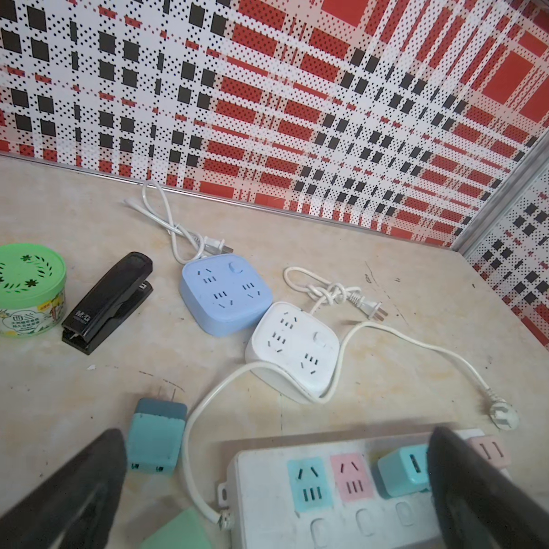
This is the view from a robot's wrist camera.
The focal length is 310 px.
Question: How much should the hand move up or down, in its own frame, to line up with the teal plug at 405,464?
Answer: Looks like 6.0 in down.

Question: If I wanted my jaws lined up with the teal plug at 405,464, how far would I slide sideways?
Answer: 4.1 in right to line up with the teal plug at 405,464.

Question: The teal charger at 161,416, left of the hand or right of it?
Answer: I'm going with left.

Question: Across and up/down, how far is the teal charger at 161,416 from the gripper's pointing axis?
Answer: The alignment correction needed for the teal charger at 161,416 in the gripper frame is 3.6 in left and 4.9 in down.

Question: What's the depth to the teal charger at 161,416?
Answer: Close to 9.9 in.

